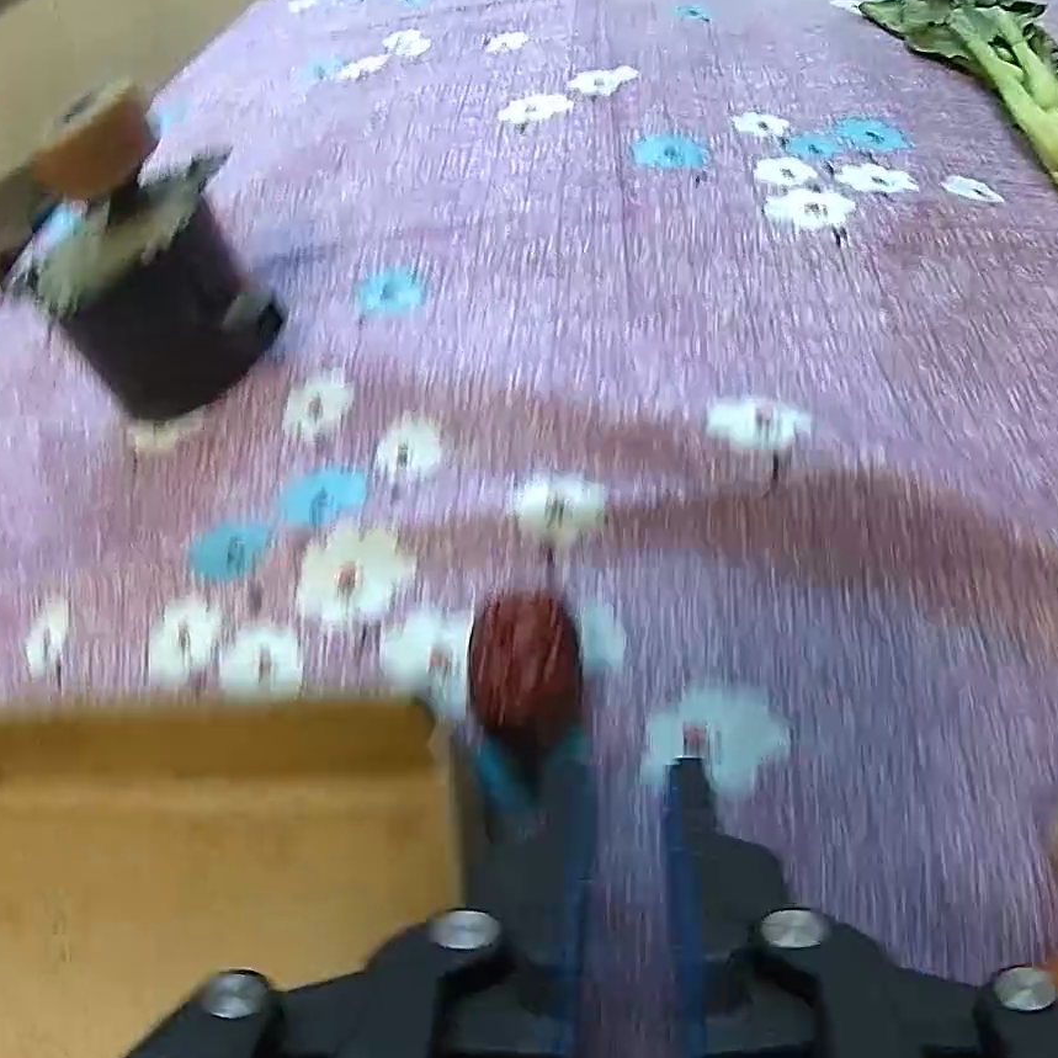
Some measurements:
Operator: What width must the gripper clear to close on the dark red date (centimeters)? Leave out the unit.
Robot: 2.1
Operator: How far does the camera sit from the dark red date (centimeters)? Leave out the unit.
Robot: 13.4
